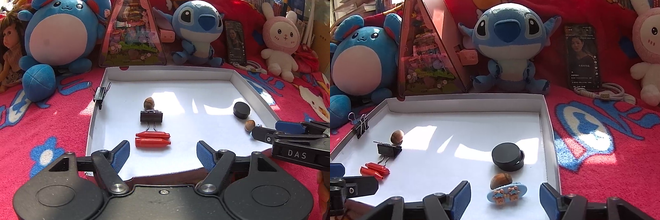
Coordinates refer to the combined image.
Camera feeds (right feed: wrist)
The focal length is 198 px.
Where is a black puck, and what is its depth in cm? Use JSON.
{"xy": [508, 156], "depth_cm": 21.9}
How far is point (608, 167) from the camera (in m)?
0.22
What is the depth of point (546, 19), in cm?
39.0
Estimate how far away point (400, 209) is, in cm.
7.3
